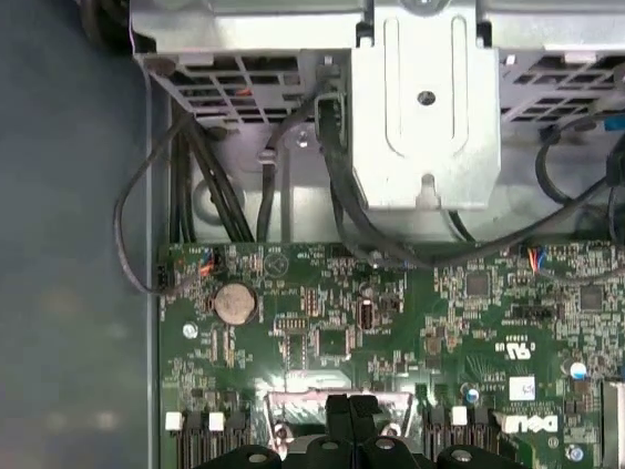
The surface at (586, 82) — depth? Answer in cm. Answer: Maybe 17.5 centimetres.
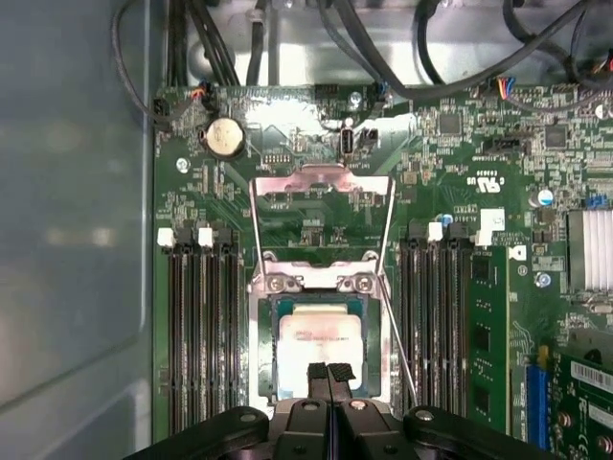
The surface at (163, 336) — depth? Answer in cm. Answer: Maybe 20.5 centimetres.
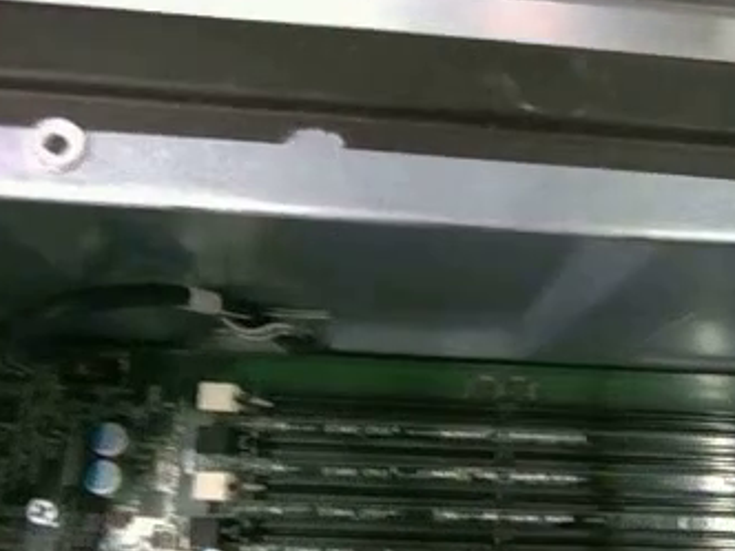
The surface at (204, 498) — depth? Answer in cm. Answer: Maybe 21.9 centimetres.
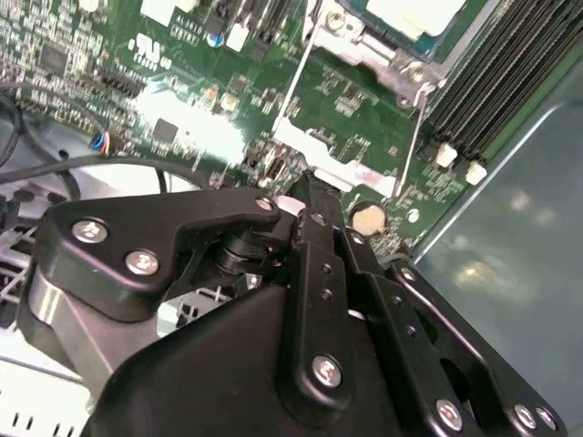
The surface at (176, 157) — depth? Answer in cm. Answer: Maybe 19.6 centimetres.
